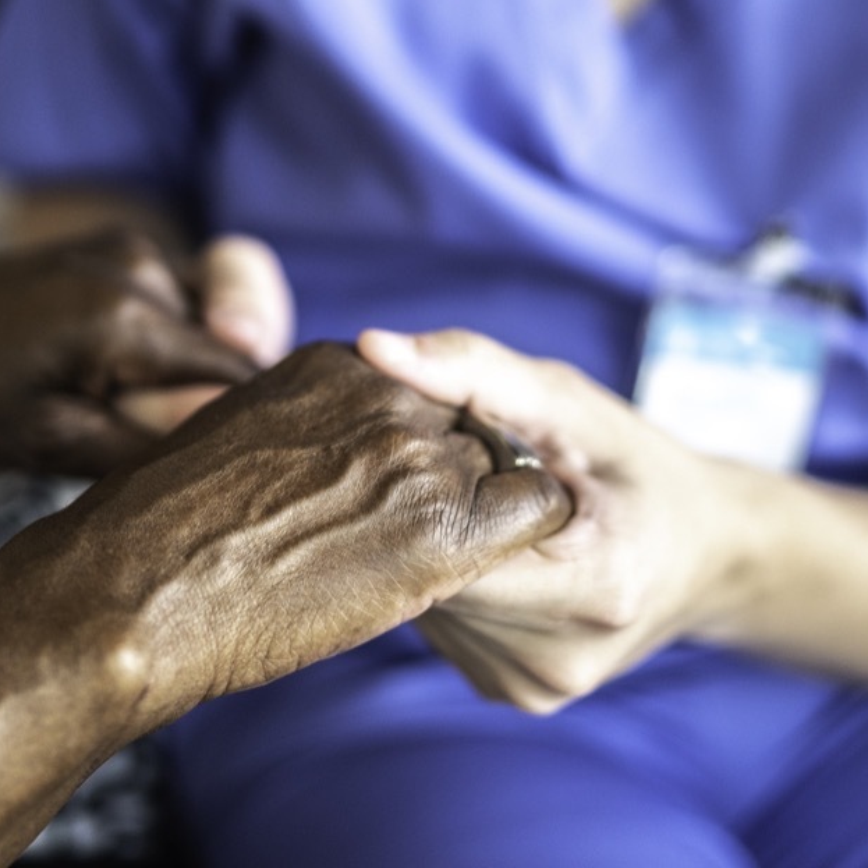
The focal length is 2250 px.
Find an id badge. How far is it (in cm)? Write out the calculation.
Pixel: (734, 355)
Edges: (721, 261), (751, 464)
Size in pixels = √((751 − 721)² + (464 − 261)²) = 205 px
Actual size ≈ 9.5 cm
Distance from the camera = focal length × actual size ÷ size in pixels = 2250 × 9.5 ÷ 205 = 104.3 cm
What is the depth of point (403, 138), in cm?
104.8
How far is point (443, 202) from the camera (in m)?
1.057
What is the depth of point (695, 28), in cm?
102.4
